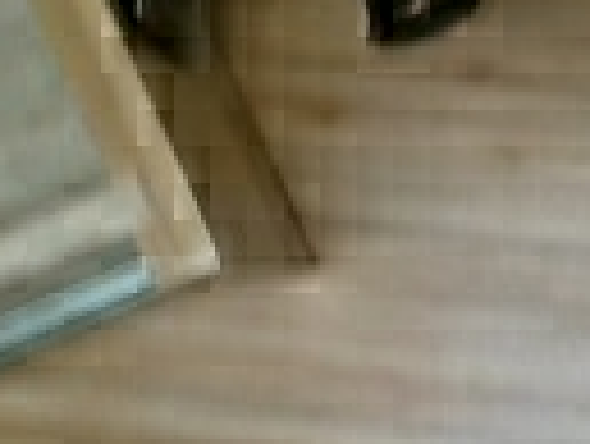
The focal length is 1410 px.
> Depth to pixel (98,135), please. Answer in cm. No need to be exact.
About 26 centimeters
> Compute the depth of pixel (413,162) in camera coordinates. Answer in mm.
About 348 millimeters
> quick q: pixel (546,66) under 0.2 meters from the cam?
Nope
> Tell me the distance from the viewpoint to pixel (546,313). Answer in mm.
About 340 millimeters
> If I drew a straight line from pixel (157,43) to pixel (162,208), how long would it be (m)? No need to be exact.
About 0.04 meters
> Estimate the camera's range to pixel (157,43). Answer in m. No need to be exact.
About 0.28 meters
